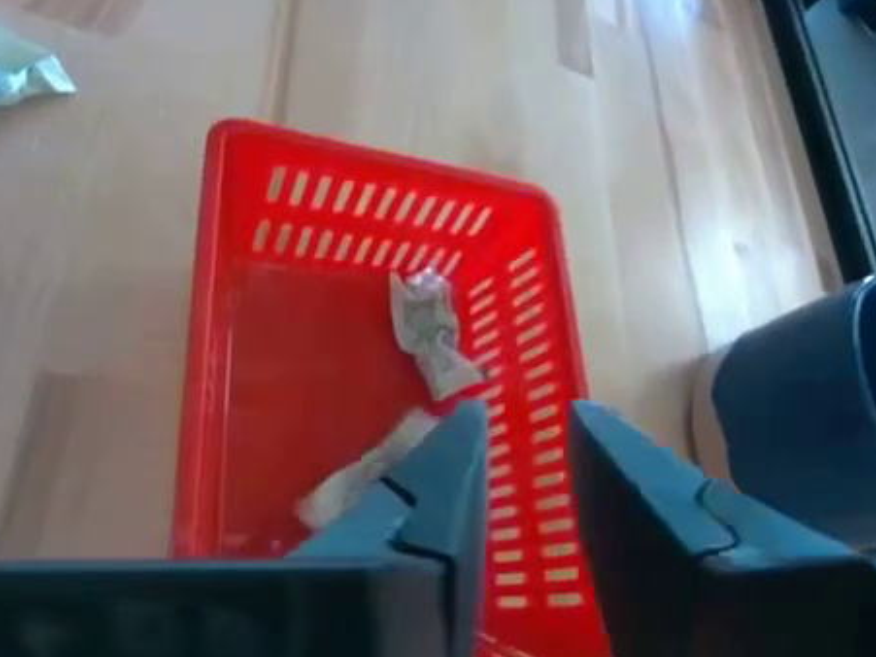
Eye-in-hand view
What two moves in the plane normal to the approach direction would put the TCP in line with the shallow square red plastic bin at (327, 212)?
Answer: Left: 6.1 cm; up: 1.8 cm.
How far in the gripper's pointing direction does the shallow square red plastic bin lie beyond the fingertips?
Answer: 10.9 cm.
